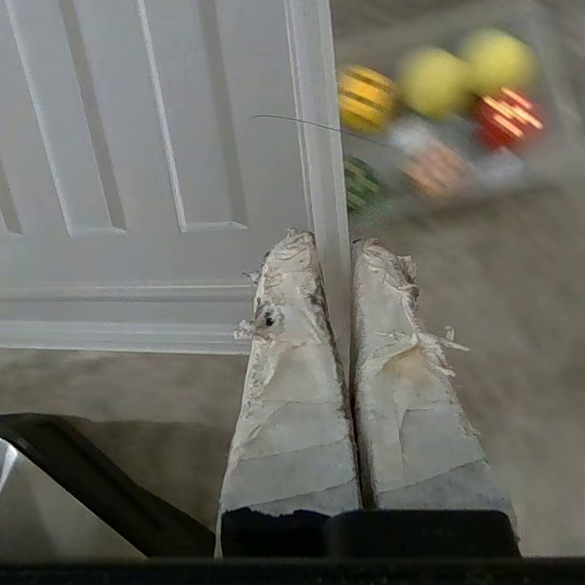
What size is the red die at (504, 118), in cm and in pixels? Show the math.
Physical size ≈ 5.8 cm
Endpoints: (494, 94), (516, 146)
Size in pixels = √((516 − 494)² + (146 − 94)²) = 56 px
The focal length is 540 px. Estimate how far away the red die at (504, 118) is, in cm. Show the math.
Distance from the camera = focal length × physical size ÷ size in pixels = 540 × 5.8 ÷ 56 = 55.9 cm
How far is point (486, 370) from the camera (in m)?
0.598
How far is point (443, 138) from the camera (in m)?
0.600
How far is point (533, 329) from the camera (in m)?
0.595
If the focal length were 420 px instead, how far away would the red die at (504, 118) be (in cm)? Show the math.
Distance from the camera = focal length × physical size ÷ size in pixels = 420 × 5.8 ÷ 56 = 43.5 cm
